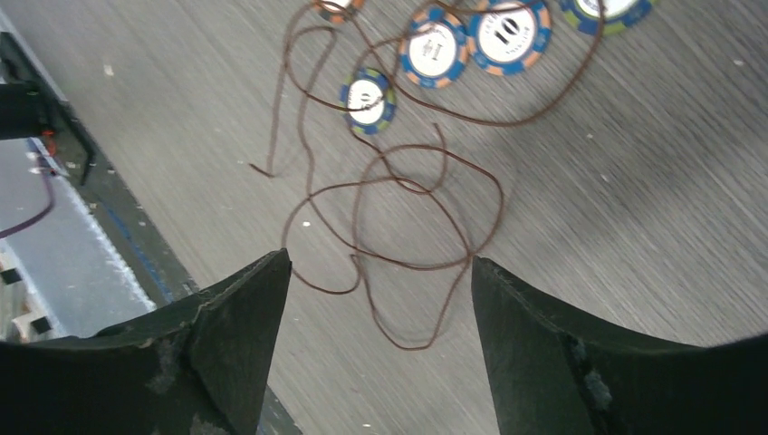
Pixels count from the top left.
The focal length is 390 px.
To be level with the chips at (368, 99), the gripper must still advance thirteen centimetres.
